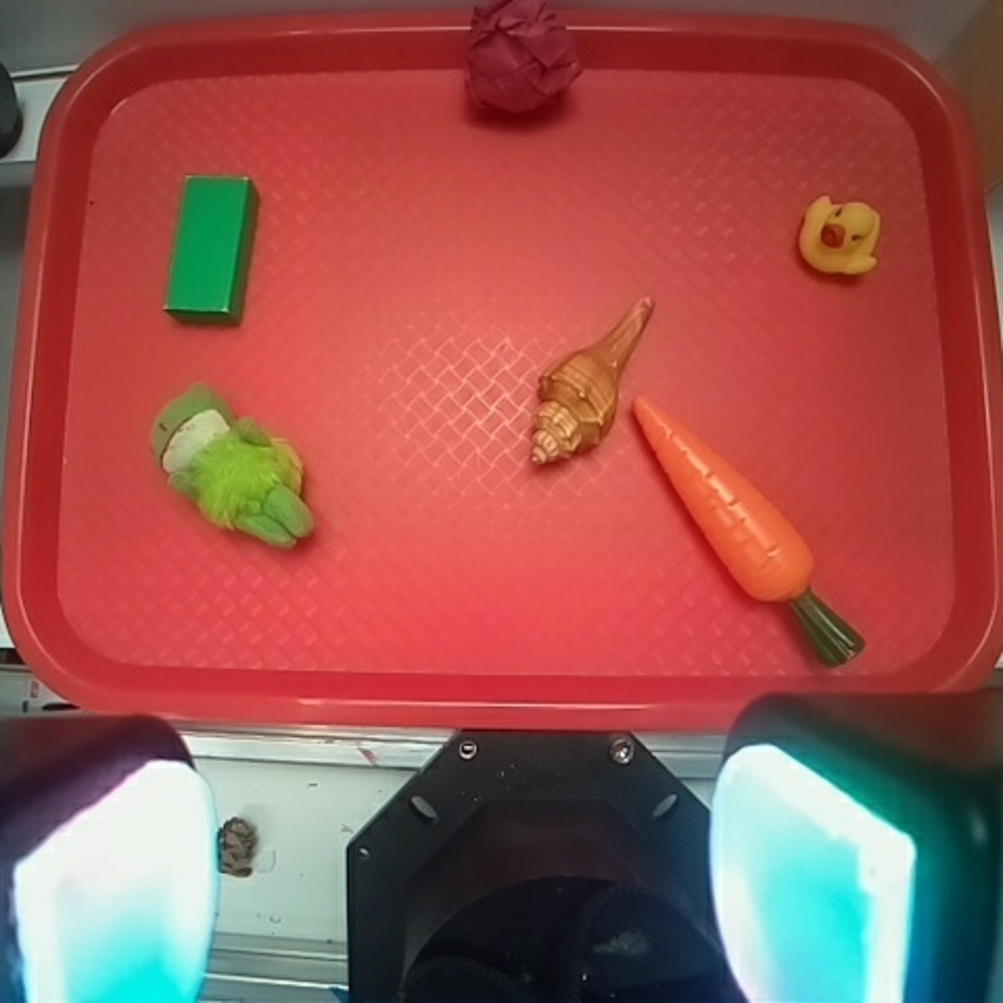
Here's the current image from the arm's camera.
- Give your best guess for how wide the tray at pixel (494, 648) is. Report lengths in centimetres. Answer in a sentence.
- To fit around the tray at pixel (494, 648), the fingers should spread 25 centimetres.
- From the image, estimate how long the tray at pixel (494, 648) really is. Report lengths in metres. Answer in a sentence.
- The real-world length of the tray at pixel (494, 648) comes to approximately 0.40 metres.
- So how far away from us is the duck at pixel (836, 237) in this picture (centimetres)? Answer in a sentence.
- Relative to the camera, the duck at pixel (836, 237) sits at a depth of 28 centimetres.
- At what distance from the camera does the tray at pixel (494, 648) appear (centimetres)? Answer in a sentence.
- The tray at pixel (494, 648) appears at a camera distance of 27 centimetres.
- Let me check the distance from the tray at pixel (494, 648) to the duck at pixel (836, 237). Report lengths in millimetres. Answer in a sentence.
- The actual distance between the tray at pixel (494, 648) and the duck at pixel (836, 237) is close to 221 millimetres.
